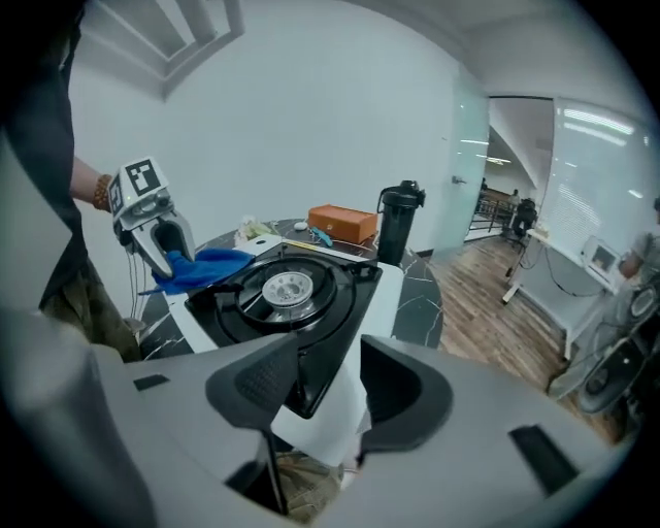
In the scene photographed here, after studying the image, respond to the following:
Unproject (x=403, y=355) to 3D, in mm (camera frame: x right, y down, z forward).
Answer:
(39, 50, 71)

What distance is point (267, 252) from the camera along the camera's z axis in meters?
0.289

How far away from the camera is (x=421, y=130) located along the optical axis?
41.08 inches

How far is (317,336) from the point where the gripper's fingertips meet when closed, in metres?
0.043

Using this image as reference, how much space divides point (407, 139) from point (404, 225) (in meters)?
1.306

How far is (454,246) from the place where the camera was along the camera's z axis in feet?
6.430

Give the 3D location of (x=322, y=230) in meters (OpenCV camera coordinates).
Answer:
(-0.035, -0.121, 0.601)

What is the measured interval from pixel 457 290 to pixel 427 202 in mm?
974

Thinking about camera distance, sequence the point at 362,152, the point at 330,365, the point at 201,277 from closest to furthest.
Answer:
1. the point at 330,365
2. the point at 201,277
3. the point at 362,152

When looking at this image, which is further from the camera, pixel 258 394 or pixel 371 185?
pixel 371 185

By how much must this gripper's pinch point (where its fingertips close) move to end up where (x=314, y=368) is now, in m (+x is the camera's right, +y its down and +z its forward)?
(-0.007, 0.038, 0.009)

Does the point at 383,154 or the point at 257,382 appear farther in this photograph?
the point at 383,154

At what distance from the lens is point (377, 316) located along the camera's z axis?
16.9cm

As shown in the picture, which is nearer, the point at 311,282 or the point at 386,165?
the point at 311,282

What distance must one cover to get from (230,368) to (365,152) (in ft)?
4.372

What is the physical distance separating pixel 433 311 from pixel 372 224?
38.3 centimetres

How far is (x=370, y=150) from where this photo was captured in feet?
3.348

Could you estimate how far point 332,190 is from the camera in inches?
42.38

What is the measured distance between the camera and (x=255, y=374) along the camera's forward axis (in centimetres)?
6.3

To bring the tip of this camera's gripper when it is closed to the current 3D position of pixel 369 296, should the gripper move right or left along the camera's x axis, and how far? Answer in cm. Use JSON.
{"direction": "right", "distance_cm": 5.6}

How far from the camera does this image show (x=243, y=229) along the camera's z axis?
18.17 inches

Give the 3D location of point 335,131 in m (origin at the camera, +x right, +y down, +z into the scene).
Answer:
(0.031, -0.881, 0.876)

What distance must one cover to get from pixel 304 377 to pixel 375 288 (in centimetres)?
14.2

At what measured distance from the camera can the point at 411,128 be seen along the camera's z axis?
3.332 feet

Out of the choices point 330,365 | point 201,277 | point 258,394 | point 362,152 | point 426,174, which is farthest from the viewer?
point 426,174

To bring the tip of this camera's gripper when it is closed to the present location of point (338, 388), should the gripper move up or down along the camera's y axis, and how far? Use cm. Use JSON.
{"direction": "down", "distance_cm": 4.7}

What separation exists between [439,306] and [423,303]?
36 mm
